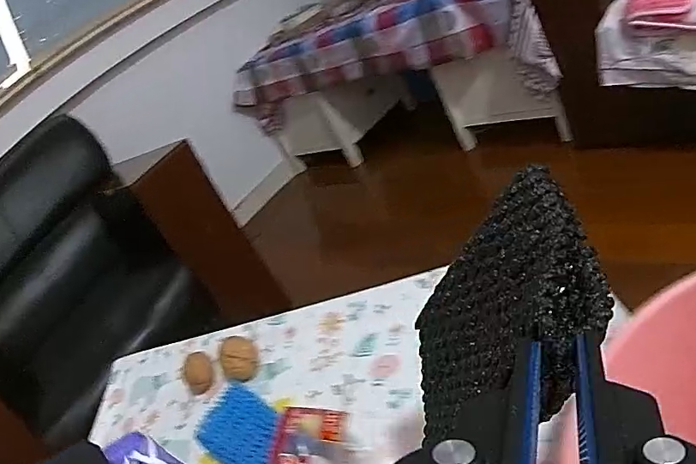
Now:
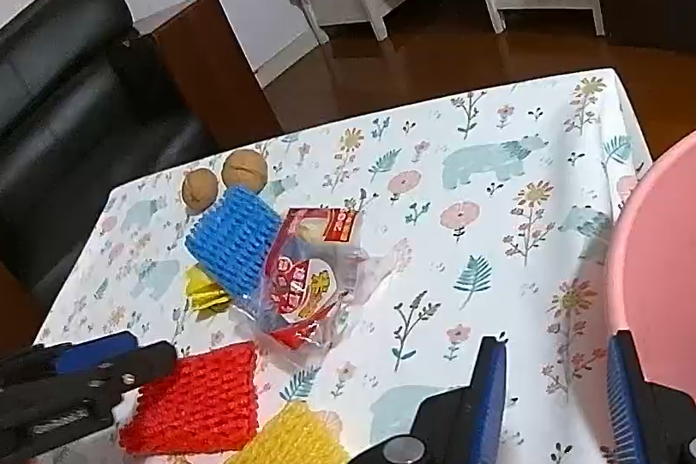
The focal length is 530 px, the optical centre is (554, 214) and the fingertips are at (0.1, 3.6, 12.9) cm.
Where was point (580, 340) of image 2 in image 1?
out of view
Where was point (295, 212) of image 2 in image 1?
[290, 410]
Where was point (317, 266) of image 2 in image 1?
[317, 461]
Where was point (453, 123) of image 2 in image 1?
[422, 304]
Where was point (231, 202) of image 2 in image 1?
[231, 400]
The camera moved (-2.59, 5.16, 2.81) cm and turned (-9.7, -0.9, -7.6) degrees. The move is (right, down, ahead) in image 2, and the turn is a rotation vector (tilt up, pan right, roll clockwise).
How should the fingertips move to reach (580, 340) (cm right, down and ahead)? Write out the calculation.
Match in image 1: out of view, so can't triangulate
Estimated depth ≈ 21.8 cm
Right of the camera = (x − centre x) × depth ÷ focal length = (580 − 554) × 21.8 ÷ 530 = 1.1 cm
Down from the camera = (y − centre y) × depth ÷ focal length = (340 − 214) × 21.8 ÷ 530 = 5.2 cm
Offset = (right, down, depth) − fingertips = (1.1, 5.2, 21.8) − (0.1, 3.6, 12.9) = (1.0, 1.6, 8.9) cm
Between the fingers? no
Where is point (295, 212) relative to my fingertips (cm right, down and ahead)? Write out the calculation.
Match in image 1: (290, 410)
Lens distortion: too large to triangulate
Estimated depth ≈ 27.2 cm
Right of the camera ≈ -14.5 cm
Down from the camera ≈ -0.1 cm
Offset = (right, down, depth) − fingertips = (-14.5, -0.1, 27.2) − (0.1, 3.6, 12.9) = (-14.6, -3.7, 14.3) cm
Between the fingers? no
